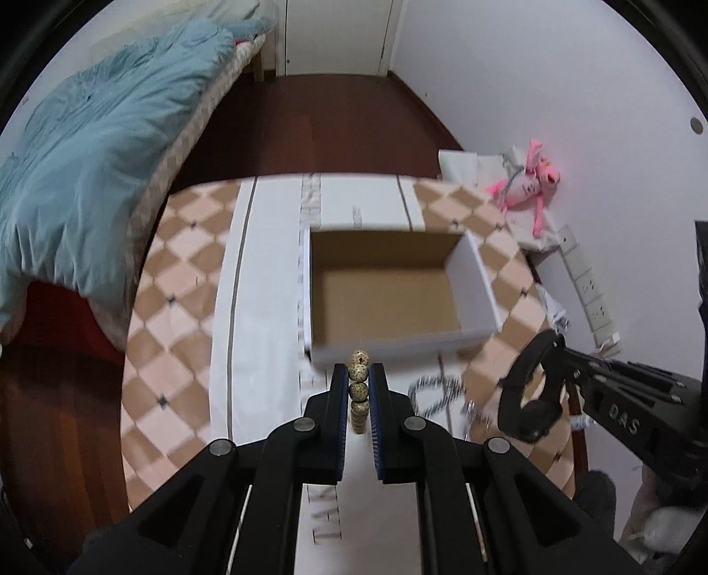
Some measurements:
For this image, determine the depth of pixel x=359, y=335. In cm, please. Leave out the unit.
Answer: 28.8
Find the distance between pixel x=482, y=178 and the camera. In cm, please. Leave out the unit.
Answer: 86.2
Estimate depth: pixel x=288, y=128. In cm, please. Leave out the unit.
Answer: 120.5
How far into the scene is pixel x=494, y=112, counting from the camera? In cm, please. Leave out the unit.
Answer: 84.7
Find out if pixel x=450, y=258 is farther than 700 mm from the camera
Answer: No.
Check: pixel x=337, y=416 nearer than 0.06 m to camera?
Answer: No.
